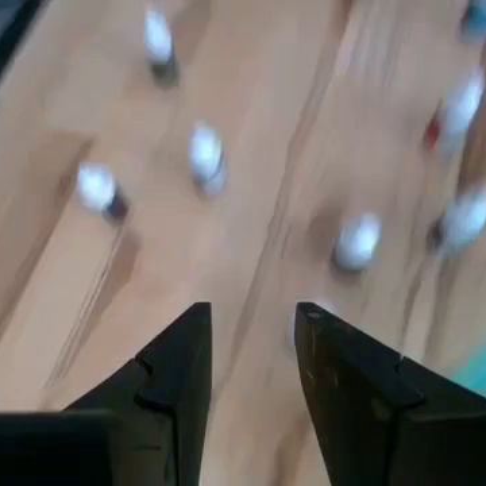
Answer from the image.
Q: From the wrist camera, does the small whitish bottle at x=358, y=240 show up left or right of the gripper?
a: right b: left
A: a
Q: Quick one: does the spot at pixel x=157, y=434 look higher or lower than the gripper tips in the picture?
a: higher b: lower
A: b
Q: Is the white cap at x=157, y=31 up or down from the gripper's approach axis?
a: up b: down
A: a
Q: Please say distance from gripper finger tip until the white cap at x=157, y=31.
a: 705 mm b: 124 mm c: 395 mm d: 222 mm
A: d
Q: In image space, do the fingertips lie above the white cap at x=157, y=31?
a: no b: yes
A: a
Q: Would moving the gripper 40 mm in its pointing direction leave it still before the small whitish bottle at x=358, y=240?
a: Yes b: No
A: a
